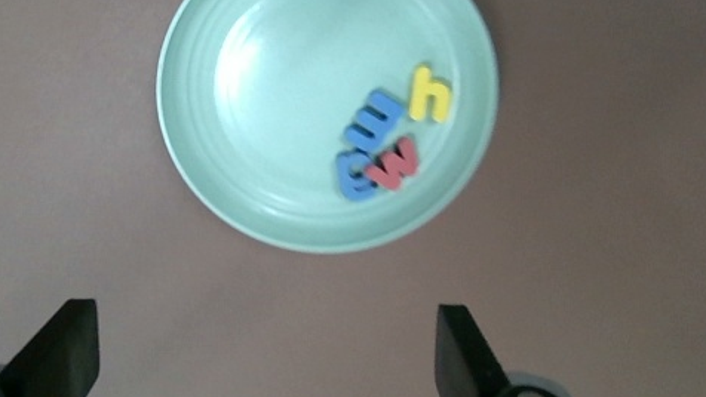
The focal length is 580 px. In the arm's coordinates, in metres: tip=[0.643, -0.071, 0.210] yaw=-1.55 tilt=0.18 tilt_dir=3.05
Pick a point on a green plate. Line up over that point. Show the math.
Green plate: pixel (316, 17)
Going straight down, the gripper lands at: (295, 125)
Error right in the picture ≈ 0.014 m
Error up in the picture ≈ 0.069 m
Picture right, in the arm's axes = (cos(yaw), sin(yaw)) = (cos(-1.55), sin(-1.55)) = (0.021, -1.000)
Picture up, in the arm's axes = (-sin(yaw), cos(yaw)) = (1.000, 0.021)
Move = error right · picture right + error up · picture up = 0.014 · (0.021, -1.000) + 0.069 · (1.000, 0.021) = (0.069, -0.013) m
Target = tip + move = (0.643, -0.071) + (0.069, -0.013) = (0.712, -0.084) m
Length of the move = √(0.069² + (-0.013)²) = 0.070 m
Lined up to begin with (within 0.02 m)? 0.070 ≥ 0.02, so no
